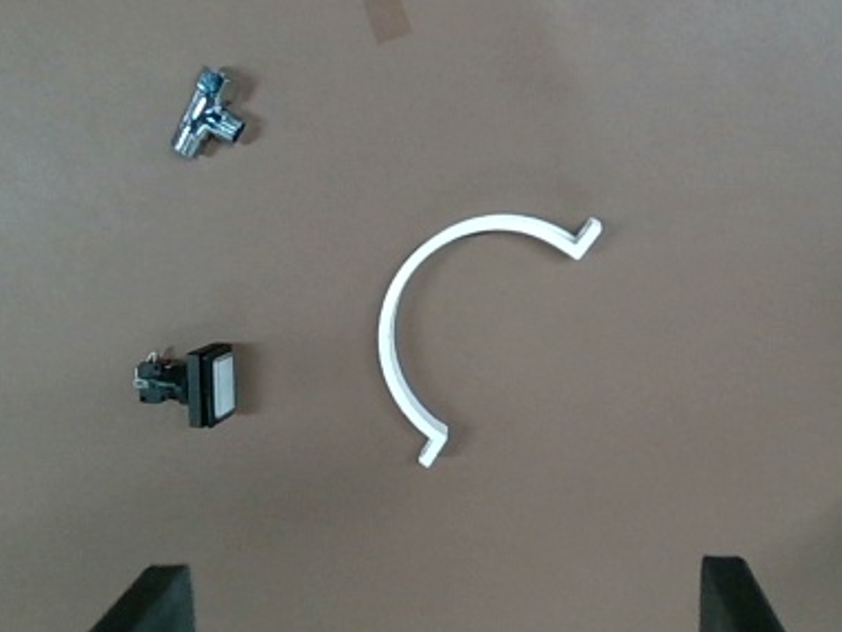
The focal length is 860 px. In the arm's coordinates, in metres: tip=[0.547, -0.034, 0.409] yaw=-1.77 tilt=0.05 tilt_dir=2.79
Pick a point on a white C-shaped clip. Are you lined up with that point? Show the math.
White C-shaped clip: at (574, 245)
Spot straight below the gripper: (495, 261)
Gap right in the image: about 0.053 m
Gap up in the image: about 0.013 m
Image right, in the arm's axes = (cos(yaw), sin(yaw)) = (cos(-1.77), sin(-1.77)) = (-0.198, -0.980)
Image up, in the arm's axes = (-sin(yaw), cos(yaw)) = (0.980, -0.198)
Move = gap right * image right + gap up * image up = 0.053 * (-0.198, -0.980) + 0.013 * (0.980, -0.198) = (0.002, -0.055) m
Goal = tip + move = (0.547, -0.034) + (0.002, -0.055) = (0.549, -0.089) m
Distance to move = sqrt(0.002^2 + (-0.055)^2) = 0.055 m
Lined up (within 0.02 m)? 0.055 >= 0.02, so no
